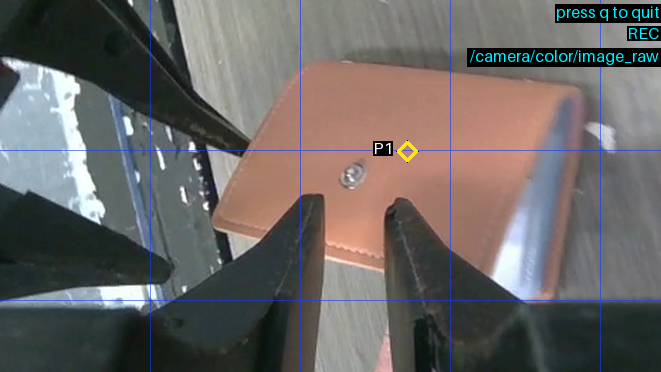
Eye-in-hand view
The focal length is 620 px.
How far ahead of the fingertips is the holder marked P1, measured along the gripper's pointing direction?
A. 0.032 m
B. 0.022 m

A.

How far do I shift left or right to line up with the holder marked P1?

0.016 m to the right.

